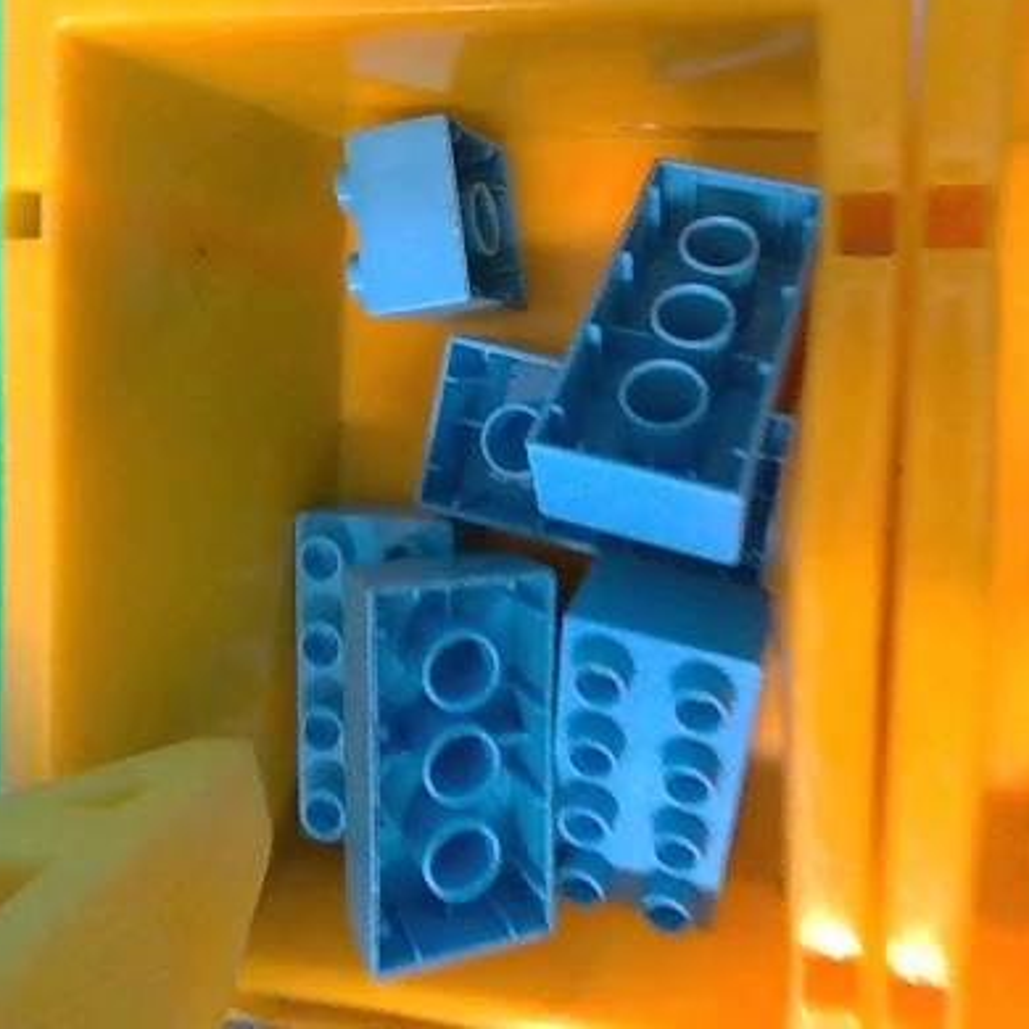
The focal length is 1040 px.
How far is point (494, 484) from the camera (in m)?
0.18
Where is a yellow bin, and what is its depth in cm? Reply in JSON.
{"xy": [201, 389], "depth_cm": 16.9}
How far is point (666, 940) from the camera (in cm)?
18.0
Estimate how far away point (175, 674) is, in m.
0.17
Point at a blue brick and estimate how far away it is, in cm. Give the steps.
Pixel: (455, 634)
Opposite edges: (349, 765), (550, 765)
Span in pixels = 550 − 349 = 201 px
Real span ≈ 3.2 cm
Distance from the camera = focal length × real span ÷ span in pixels = 1040 × 3.2 ÷ 201 = 16.6 cm
